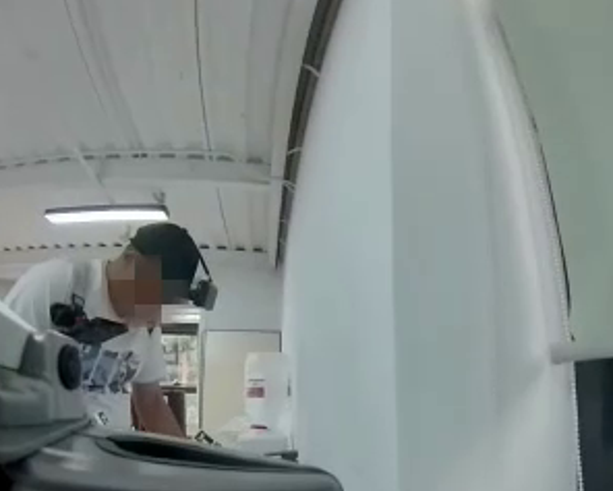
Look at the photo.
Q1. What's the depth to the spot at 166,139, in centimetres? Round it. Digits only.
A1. 261

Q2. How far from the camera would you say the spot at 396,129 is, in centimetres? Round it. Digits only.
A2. 32

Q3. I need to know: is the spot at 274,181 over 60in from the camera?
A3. Yes

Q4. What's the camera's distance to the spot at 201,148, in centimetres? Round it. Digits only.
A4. 271

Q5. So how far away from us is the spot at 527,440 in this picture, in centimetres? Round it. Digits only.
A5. 20

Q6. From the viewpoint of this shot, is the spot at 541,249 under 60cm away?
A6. Yes

